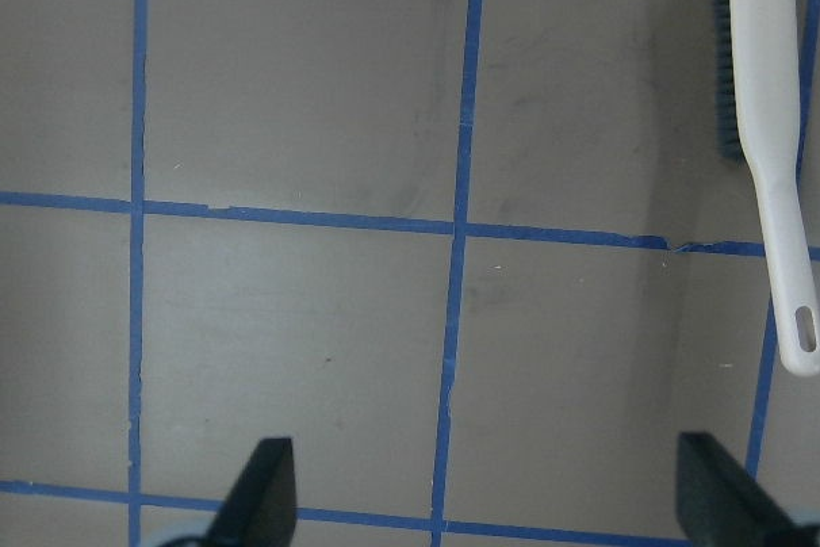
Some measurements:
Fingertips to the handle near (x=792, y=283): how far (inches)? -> 12.0
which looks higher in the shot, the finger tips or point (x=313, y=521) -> the finger tips
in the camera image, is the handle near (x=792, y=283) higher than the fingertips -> yes
